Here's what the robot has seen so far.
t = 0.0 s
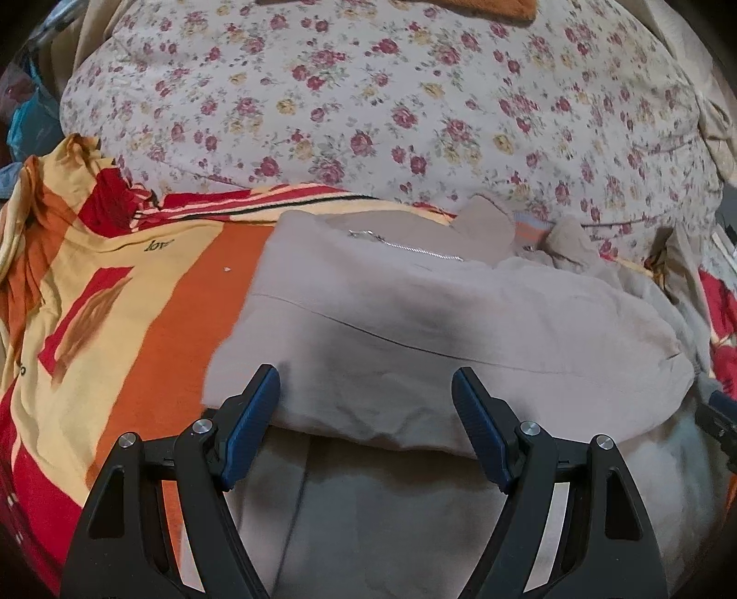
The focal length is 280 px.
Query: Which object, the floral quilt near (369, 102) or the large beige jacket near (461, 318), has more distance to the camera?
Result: floral quilt
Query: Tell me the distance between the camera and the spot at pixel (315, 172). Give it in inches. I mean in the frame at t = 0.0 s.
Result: 11.6
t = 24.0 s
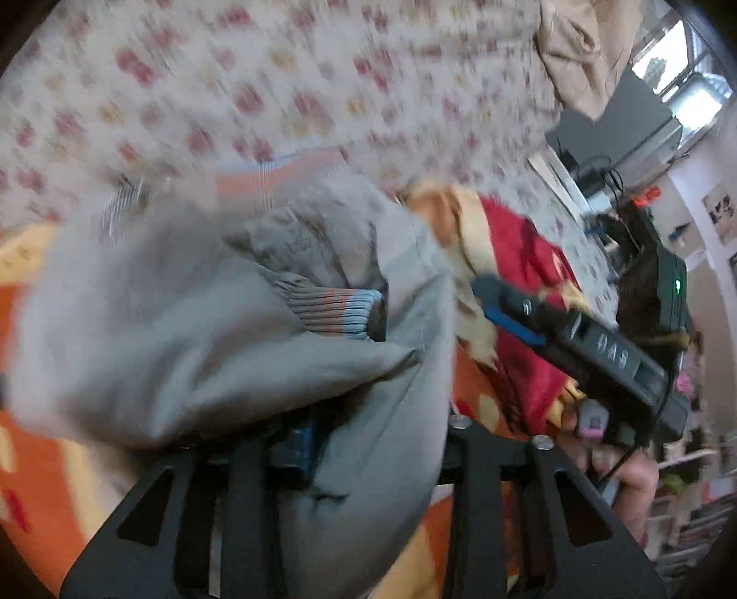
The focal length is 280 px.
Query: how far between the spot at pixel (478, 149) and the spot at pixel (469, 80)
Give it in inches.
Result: 4.6
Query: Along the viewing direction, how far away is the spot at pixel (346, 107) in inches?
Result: 10.0
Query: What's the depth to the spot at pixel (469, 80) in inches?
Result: 11.8
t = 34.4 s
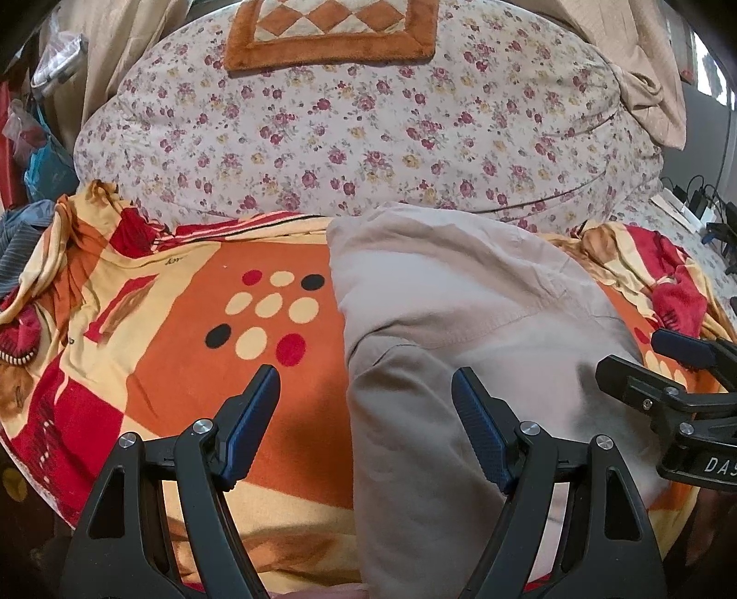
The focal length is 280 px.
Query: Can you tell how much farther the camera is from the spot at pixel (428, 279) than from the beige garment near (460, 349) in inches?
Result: 1.3
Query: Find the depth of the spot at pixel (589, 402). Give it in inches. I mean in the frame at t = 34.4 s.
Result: 4.6
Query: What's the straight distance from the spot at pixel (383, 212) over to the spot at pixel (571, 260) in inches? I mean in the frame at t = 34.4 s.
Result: 6.9
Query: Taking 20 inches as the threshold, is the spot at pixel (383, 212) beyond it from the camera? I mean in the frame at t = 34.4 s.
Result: No
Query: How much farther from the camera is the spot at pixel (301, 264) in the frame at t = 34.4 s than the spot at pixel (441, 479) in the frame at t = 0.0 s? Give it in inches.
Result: 9.6
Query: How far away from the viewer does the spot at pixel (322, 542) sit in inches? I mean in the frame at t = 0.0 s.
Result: 3.5
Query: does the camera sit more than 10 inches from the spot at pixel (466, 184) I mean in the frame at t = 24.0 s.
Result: Yes
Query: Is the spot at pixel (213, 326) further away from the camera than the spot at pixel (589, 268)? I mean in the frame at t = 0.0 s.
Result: No
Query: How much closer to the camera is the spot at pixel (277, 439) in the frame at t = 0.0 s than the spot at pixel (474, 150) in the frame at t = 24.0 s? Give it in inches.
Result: 10.1
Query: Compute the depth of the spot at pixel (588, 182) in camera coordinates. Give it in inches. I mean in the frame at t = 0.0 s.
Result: 10.7
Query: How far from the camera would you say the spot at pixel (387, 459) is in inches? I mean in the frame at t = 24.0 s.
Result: 2.7
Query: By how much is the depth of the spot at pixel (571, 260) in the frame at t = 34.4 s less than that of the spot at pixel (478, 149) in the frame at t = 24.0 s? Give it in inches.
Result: 6.9
